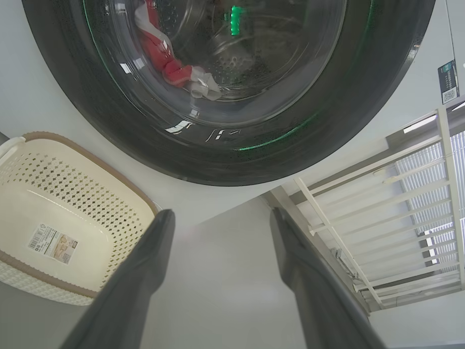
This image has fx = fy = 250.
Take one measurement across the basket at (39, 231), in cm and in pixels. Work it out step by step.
Real span ≈ 24.7 cm
Edges: (4, 282), (93, 155)
Apparent span = √((93 - 4)² + (282 - 155)²) = 155 px
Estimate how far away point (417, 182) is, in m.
1.582
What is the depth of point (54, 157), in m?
0.447
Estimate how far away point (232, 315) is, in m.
0.847
